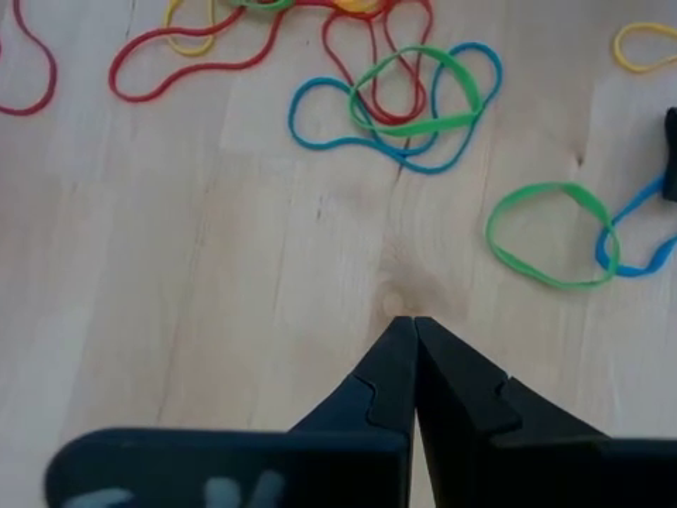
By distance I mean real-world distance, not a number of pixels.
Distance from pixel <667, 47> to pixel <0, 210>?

Approximately 0.363m.

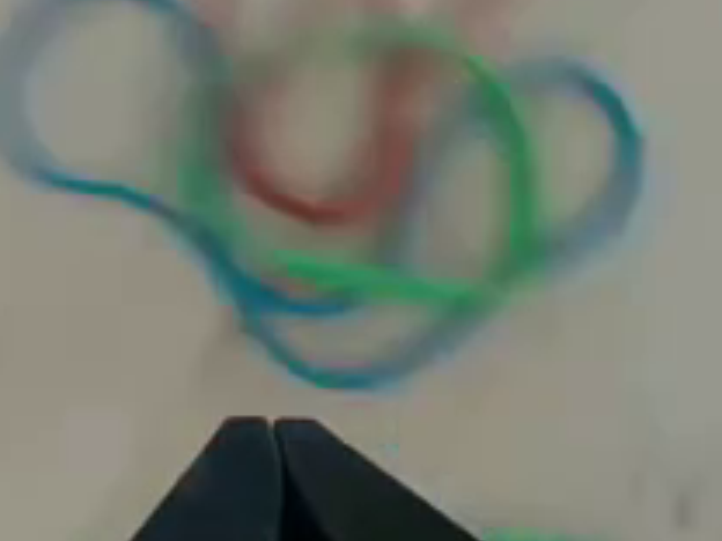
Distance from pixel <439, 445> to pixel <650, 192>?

Approximately 0.059m.

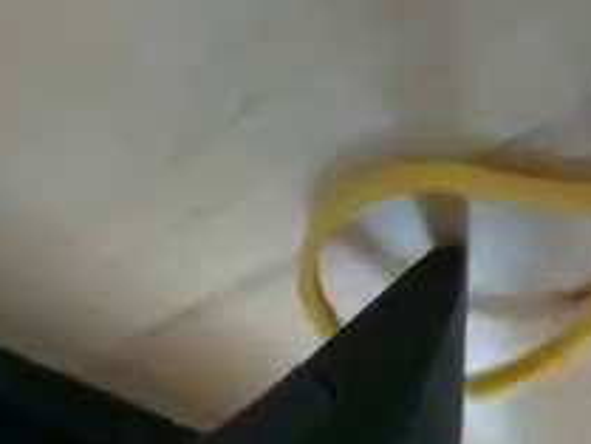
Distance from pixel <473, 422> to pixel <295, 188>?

Approximately 0.056m.

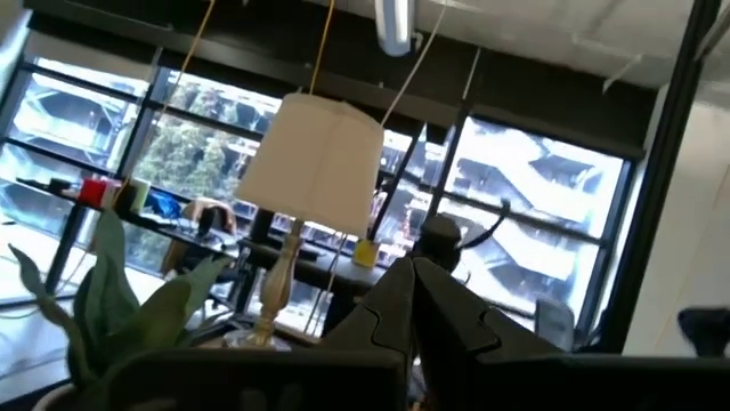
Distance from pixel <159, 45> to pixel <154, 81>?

Approximately 0.288m.

